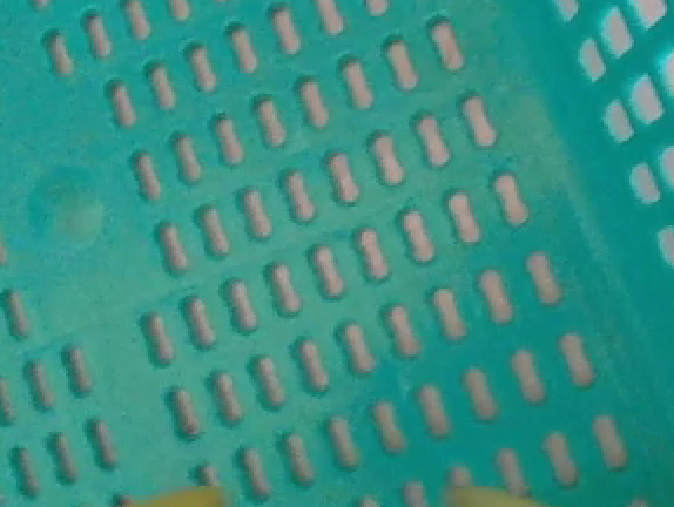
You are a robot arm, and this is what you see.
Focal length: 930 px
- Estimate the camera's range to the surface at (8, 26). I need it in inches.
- 7.3 in.
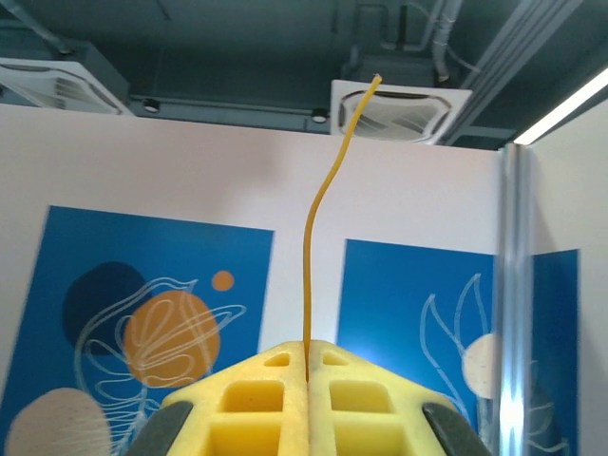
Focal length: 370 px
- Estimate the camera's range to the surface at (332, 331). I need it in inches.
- 24.2 in.
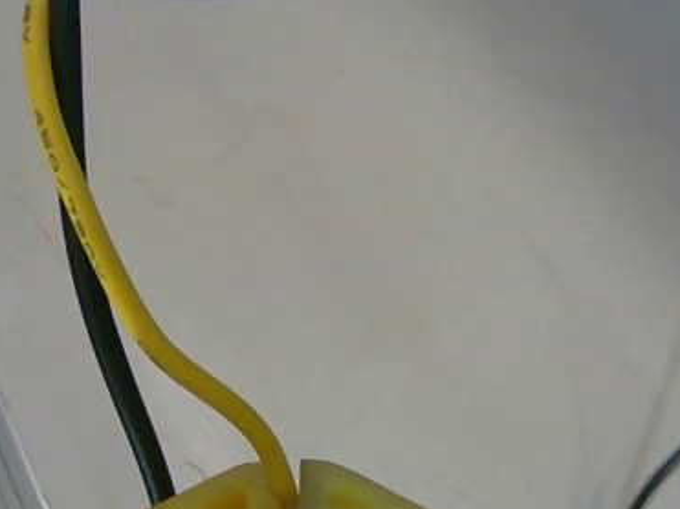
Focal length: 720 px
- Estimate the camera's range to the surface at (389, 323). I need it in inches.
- 10.4 in.
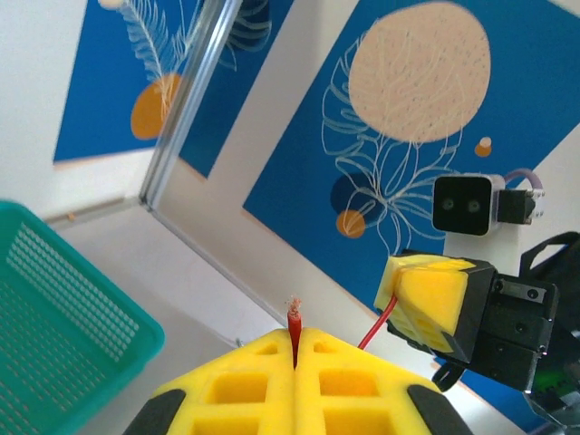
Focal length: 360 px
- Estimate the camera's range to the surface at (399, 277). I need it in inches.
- 7.5 in.
